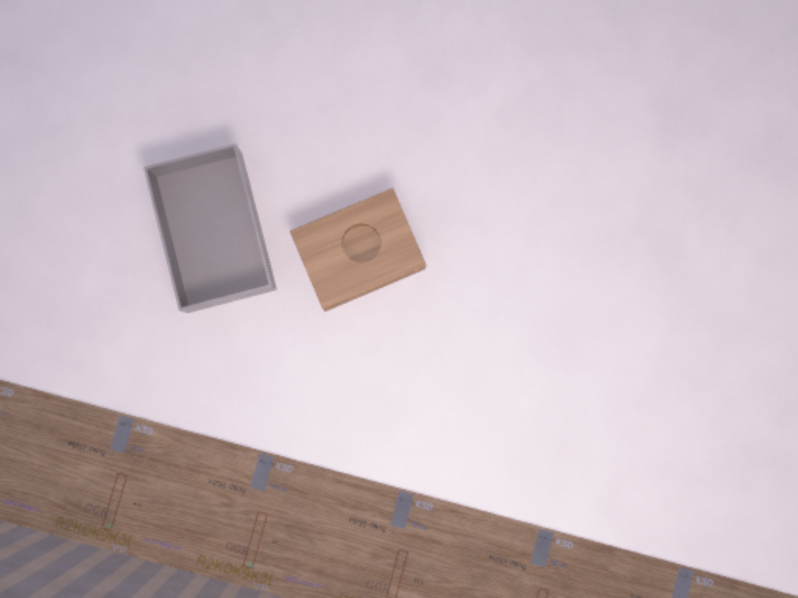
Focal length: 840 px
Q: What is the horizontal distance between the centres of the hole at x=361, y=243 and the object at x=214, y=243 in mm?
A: 123 millimeters
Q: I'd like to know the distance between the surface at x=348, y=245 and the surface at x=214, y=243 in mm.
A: 113 millimeters
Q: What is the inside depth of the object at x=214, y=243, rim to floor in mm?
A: 29 millimeters
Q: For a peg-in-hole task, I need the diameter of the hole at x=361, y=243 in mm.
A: 31 millimeters
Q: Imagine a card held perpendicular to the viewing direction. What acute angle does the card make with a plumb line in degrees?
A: 86 degrees
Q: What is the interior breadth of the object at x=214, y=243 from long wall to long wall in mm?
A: 71 millimeters
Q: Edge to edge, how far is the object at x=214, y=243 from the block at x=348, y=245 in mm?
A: 24 millimeters
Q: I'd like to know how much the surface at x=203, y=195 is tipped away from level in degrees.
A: 0 degrees
